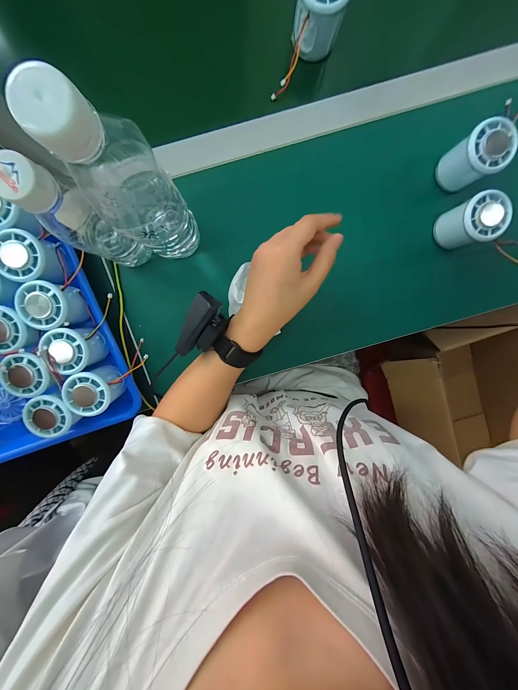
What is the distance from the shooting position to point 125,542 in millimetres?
186

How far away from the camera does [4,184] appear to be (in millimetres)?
155

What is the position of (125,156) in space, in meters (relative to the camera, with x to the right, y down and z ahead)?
(-0.116, -0.163, 0.208)

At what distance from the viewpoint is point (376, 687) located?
0.115 m

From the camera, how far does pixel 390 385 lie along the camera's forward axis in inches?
21.30

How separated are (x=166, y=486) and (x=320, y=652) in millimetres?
165

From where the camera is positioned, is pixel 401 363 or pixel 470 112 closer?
pixel 470 112

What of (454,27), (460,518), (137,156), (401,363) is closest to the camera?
(460,518)

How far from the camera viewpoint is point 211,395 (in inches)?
11.92

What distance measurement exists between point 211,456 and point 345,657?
156 millimetres

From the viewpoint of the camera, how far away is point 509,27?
102.7 cm

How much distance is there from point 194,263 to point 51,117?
23.0 centimetres

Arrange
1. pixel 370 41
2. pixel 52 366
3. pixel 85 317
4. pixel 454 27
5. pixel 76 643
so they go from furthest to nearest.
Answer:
1. pixel 370 41
2. pixel 454 27
3. pixel 85 317
4. pixel 52 366
5. pixel 76 643

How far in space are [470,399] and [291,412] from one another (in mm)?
651

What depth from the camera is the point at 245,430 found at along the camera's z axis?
26.2 centimetres

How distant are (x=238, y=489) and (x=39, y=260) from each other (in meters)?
0.326

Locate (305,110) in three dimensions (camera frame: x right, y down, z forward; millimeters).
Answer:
(58, -289, 296)

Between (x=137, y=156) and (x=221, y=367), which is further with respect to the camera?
(x=221, y=367)

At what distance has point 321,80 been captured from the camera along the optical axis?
1450 mm

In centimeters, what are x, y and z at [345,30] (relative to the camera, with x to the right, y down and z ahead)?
(46.6, -170.2, 129.9)

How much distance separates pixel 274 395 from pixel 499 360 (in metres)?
0.600

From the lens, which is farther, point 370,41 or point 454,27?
point 370,41

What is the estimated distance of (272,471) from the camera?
21.4 centimetres
